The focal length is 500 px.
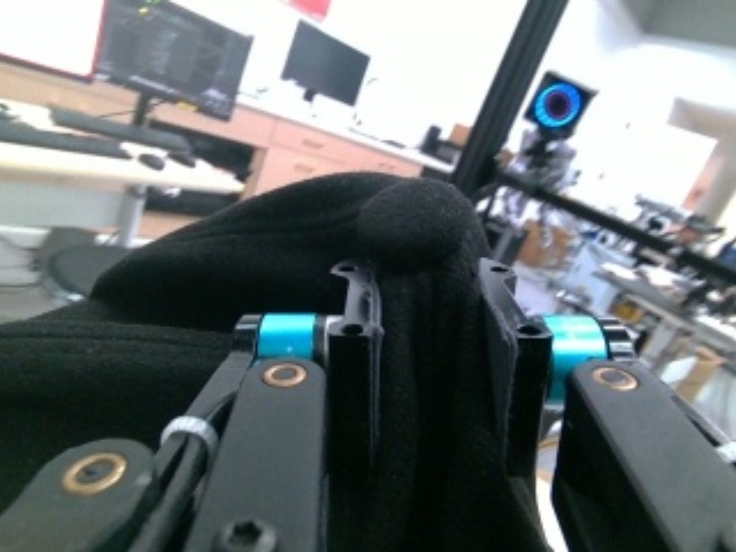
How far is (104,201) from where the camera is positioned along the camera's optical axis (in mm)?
1728

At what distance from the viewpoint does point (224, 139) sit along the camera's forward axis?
259.5 cm

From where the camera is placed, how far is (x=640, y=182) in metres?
4.08

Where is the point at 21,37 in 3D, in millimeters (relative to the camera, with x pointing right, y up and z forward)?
(-905, 623, 1300)

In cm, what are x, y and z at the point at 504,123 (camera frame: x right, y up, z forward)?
(36.6, 40.9, 133.2)

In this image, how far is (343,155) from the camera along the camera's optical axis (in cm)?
308.8

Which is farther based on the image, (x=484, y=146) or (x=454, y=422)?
(x=484, y=146)

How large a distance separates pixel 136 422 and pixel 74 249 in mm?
1222

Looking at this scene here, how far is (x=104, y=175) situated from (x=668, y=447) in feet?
4.97

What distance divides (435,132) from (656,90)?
7.804 feet

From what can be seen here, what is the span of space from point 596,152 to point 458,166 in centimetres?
335.4

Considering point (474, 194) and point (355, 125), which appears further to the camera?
point (355, 125)

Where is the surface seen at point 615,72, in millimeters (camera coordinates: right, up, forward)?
(2379, 1960, 4762)

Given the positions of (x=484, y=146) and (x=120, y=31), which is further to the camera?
(x=120, y=31)

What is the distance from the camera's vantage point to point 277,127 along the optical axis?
2.75 meters

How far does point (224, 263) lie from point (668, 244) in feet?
3.97

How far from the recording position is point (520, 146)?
1.33 m

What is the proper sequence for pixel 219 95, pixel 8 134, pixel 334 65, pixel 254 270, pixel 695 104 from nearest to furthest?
pixel 254 270 < pixel 8 134 < pixel 219 95 < pixel 334 65 < pixel 695 104

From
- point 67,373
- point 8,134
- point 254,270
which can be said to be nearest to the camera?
point 67,373

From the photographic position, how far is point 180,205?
8.545 ft

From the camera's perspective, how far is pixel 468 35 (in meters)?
3.75

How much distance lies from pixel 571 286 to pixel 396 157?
69.06 inches

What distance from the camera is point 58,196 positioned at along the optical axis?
1.62 metres
